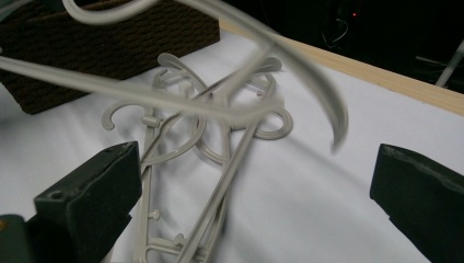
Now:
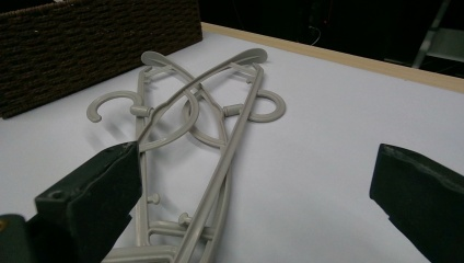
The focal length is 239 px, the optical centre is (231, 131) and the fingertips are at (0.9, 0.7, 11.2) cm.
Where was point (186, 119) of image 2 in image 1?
[193, 132]
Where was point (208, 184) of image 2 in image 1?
[207, 202]
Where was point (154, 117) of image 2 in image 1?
[163, 129]
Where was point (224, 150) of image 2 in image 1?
[226, 167]
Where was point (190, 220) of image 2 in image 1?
[185, 242]
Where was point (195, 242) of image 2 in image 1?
out of view
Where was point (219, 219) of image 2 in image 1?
[212, 241]
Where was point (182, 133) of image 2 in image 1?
[188, 147]
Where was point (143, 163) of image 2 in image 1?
[148, 177]
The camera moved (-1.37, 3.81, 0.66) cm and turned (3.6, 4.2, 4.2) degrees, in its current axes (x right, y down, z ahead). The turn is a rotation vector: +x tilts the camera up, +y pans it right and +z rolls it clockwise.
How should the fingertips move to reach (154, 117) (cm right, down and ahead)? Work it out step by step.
Same point in image 1: (163, 129)
Lens distortion: small
With the camera's turn undone = (163, 129) rotated by (-3.6, -4.2, -4.2) degrees = (144, 150)
Shift in y = 150 - 117 = 33 px
Pixels from centre = 150 - 131 = 19 px
Depth = (focal length · move down - pixels from centre · move ahead) / shift = (239 · 3.81 - 19 · 0.66) / 33 = (910.59 - 12.54) / 33 = 898.05 / 33 = 27.2 cm
Right of the camera = (x - centre x) · depth / focal length = (154 - 231) · 27.2 / 239 = -8.8 cm
Down from the camera = (y - centre y) · depth / focal length = (117 - 131) · 27.2 / 239 = -1.6 cm
Offset = (right, down, depth) - fingertips = (-8.8, -1.6, 27.2) - (0.9, 0.7, 11.2) = (-9.7, -2.3, 16.0) cm
Between the fingers? no
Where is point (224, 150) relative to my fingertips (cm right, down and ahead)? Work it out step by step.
Same point in image 1: (226, 167)
Lens distortion: small
With the camera's turn undone = (226, 167) rotated by (-3.6, -4.2, -4.2) degrees = (212, 184)
Shift in y = 184 - 150 = 34 px
Pixels from centre = 184 - 131 = 53 px
Depth = (focal length · move down - pixels from centre · move ahead) / shift = (239 · 3.81 - 53 · 0.66) / 34 = (910.59 - 34.98) / 34 = 875.61 / 34 = 25.8 cm
Right of the camera = (x - centre x) · depth / focal length = (224 - 231) · 25.8 / 239 = -0.8 cm
Down from the camera = (y - centre y) · depth / focal length = (150 - 131) · 25.8 / 239 = 2.1 cm
Offset = (right, down, depth) - fingertips = (-0.8, 2.1, 25.8) - (0.9, 0.7, 11.2) = (-1.7, 1.4, 14.6) cm
Between the fingers? no
